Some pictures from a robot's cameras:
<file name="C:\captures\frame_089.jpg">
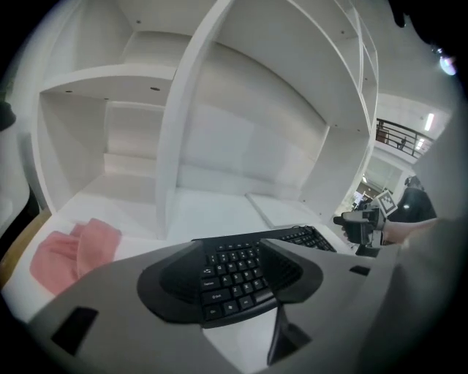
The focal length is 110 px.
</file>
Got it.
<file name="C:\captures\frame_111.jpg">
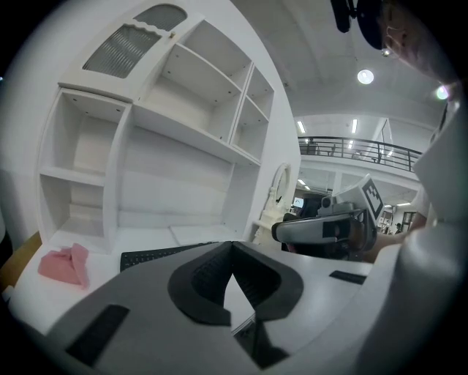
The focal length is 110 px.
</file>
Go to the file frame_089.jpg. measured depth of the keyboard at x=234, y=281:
137 mm
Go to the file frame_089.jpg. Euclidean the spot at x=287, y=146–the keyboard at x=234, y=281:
517 mm
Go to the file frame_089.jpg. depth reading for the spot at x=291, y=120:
400 mm
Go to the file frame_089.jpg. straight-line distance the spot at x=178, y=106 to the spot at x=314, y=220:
625 mm
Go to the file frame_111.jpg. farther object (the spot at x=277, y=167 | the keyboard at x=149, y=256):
The spot at x=277, y=167
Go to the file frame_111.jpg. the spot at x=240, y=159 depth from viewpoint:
647 mm
